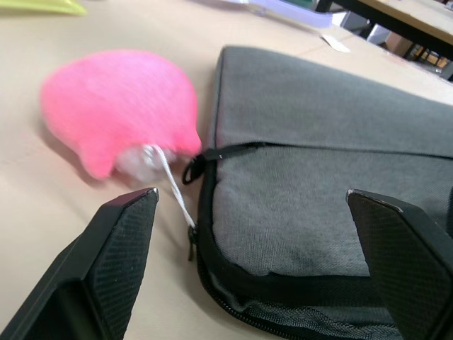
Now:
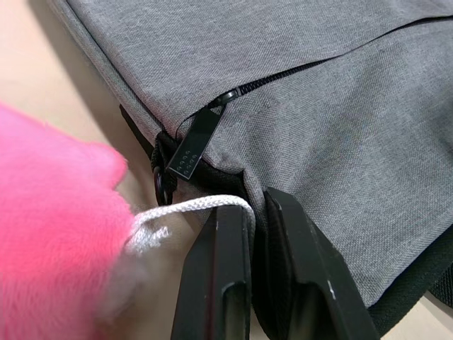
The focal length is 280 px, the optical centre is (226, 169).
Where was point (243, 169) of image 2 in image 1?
moved
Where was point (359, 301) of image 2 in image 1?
on the gripper
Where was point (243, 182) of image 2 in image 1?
moved
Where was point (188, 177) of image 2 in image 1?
moved
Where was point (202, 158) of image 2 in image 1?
moved
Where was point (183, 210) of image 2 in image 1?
moved
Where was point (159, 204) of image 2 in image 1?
on the gripper
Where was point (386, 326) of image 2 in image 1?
on the gripper
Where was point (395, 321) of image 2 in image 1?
on the gripper
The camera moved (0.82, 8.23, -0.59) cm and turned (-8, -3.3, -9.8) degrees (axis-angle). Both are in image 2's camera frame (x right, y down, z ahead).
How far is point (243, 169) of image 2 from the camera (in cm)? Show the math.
Same point in image 1: it moved, so can't triangulate
Estimated depth ≈ 9.3 cm
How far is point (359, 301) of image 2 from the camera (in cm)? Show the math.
Same point in image 1: it moves with the camera, so can't triangulate
Estimated depth ≈ 5.8 cm
